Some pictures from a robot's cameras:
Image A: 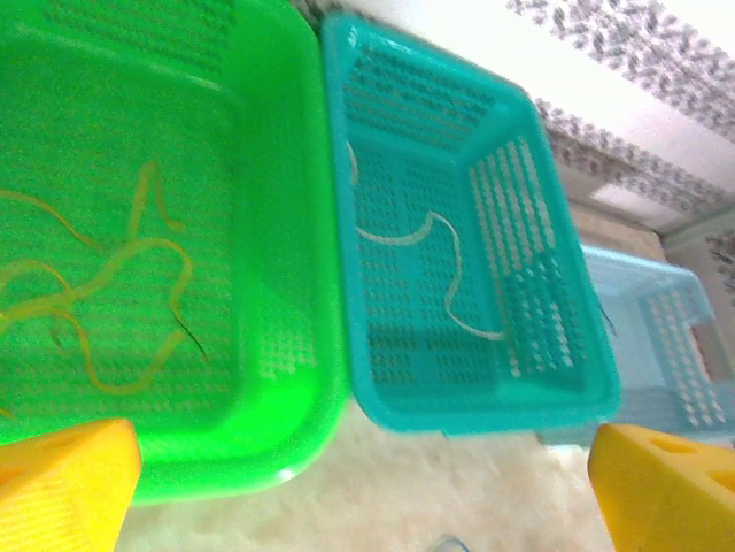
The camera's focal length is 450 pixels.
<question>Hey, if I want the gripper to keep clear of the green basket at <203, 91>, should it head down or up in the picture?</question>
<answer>Down</answer>
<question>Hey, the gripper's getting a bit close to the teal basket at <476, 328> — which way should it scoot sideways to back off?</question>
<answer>Left</answer>
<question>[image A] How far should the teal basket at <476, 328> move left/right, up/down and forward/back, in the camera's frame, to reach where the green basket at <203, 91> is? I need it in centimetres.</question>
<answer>Left by 26.2 centimeters; up by 22.0 centimeters; back by 6.1 centimeters</answer>
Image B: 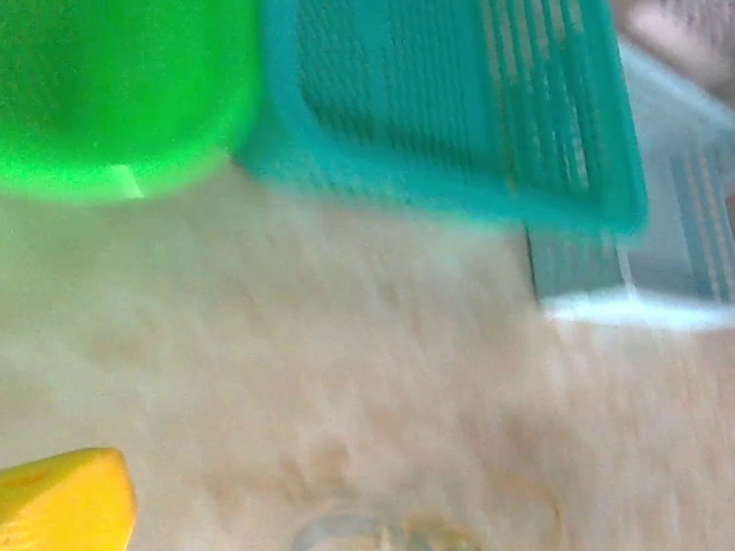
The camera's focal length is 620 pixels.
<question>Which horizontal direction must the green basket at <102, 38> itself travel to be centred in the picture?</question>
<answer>Right</answer>
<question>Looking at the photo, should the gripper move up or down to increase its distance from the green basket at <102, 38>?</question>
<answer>Down</answer>
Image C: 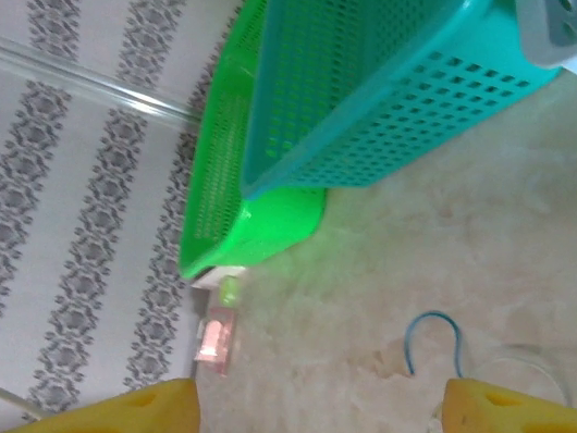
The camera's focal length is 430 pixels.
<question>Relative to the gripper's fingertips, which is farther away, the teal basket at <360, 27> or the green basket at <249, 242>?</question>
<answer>The teal basket</answer>
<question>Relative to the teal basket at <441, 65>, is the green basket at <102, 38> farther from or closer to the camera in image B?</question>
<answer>Closer</answer>
